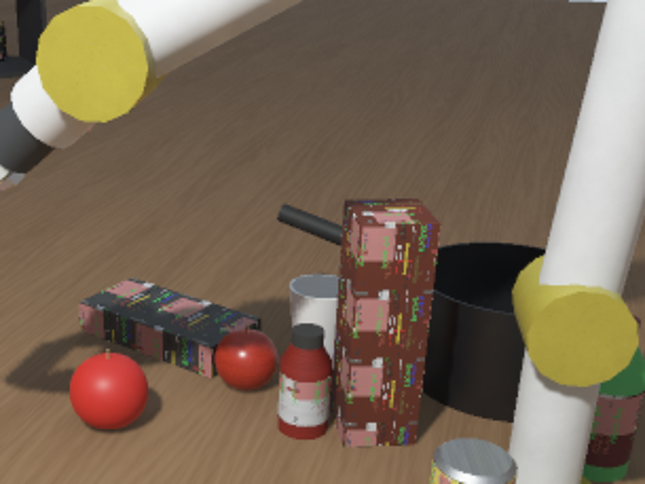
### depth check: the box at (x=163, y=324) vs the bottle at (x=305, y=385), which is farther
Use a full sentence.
Given the box at (x=163, y=324) and the bottle at (x=305, y=385), the farther one from the lens is the box.

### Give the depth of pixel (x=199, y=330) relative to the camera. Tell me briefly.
The distance from the camera to pixel (x=199, y=330) is 97.2 cm.

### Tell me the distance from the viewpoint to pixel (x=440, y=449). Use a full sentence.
In this image, the depth of pixel (x=440, y=449) is roughly 61.0 cm.

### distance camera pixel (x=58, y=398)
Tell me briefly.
Pixel (x=58, y=398) appears at a camera distance of 89.1 cm.

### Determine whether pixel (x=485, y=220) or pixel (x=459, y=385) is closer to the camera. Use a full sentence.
Looking at pixel (x=485, y=220) and pixel (x=459, y=385), what sits nearer the lens is pixel (x=459, y=385).

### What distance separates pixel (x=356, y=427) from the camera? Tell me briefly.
The distance between the lens and pixel (x=356, y=427) is 84.1 cm.

